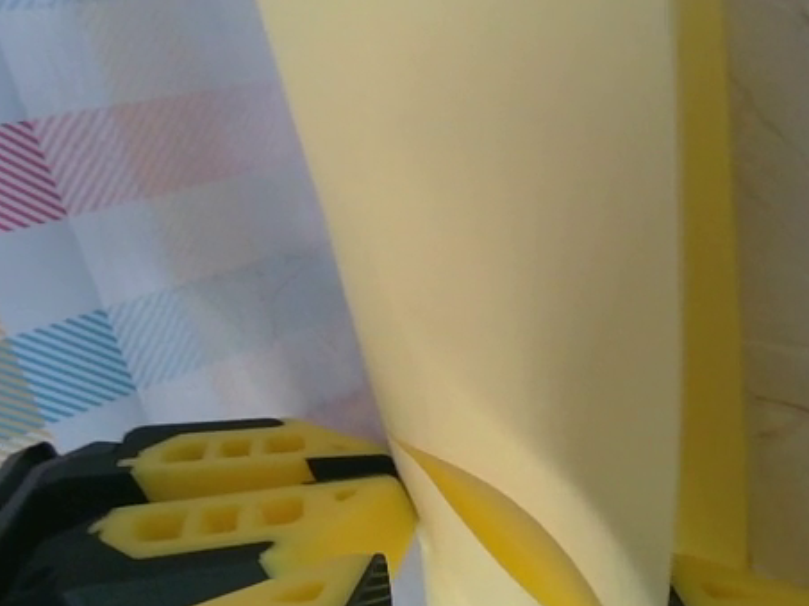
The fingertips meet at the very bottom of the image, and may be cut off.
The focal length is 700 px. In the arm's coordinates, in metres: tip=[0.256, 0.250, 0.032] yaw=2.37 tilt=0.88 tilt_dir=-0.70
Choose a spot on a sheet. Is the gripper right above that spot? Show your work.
Sheet: at (509, 215)
Going straight down, the gripper lands at: (601, 527)
Error right in the image ≈ -0.024 m
Error up in the image ≈ 0.041 m
Image right, in the arm's axes = (cos(yaw), sin(yaw)) = (cos(2.37), sin(2.37)) = (-0.717, 0.697)
Image up, in the arm's axes = (-sin(yaw), cos(yaw)) = (-0.697, -0.717)
Move = error right × image right + error up × image up = -0.024 × (-0.717, 0.697) + 0.041 × (-0.697, -0.717) = (-0.011, -0.046) m
Target = tip + move = (0.256, 0.250) + (-0.011, -0.046) = (0.245, 0.204) m
Distance to move = √((-0.011)² + (-0.046)²) = 0.047 m
Lined up (within 0.02 m)? 0.047 ≥ 0.02, so no
